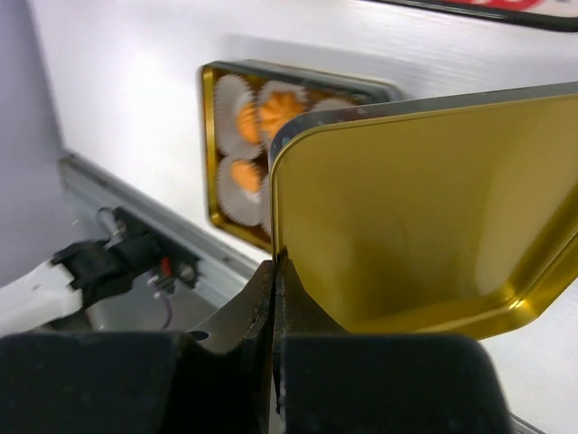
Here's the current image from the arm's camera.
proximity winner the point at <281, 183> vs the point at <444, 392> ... The point at <444, 392>.
